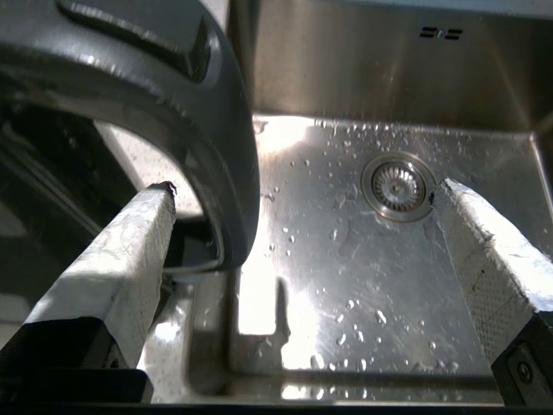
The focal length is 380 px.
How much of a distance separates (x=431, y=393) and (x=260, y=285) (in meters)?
0.250

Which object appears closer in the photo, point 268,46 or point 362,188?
point 268,46

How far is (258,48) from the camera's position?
468mm

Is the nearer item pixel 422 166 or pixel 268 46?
pixel 268 46

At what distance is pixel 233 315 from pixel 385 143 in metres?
0.345

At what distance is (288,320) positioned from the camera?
48.1 centimetres

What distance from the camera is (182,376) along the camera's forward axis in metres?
0.245

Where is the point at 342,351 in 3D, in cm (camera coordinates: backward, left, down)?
(-47.0, -8.4, 18.2)

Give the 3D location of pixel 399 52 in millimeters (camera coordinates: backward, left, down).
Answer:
(-473, -155, -195)

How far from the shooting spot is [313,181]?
55.3 cm

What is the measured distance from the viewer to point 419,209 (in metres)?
0.552

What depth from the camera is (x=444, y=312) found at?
496 mm

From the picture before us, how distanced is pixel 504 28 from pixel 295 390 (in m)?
0.497

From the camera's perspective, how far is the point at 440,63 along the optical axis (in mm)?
487

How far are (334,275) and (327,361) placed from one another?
11.0 cm

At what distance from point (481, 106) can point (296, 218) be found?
0.321 m

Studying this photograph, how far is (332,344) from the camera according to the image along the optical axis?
47.3 cm

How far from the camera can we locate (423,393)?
456 millimetres

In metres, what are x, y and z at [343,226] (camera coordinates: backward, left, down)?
(-0.534, -0.096, 0.027)

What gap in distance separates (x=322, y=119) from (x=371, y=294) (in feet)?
0.896

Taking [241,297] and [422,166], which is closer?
[241,297]
